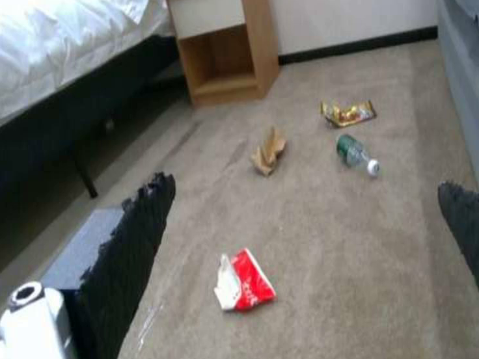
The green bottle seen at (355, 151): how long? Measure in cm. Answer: 14.8 cm
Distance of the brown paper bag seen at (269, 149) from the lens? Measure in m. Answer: 1.073 m
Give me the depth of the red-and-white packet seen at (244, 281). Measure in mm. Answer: 710 mm
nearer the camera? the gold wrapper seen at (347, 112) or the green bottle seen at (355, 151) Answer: The green bottle
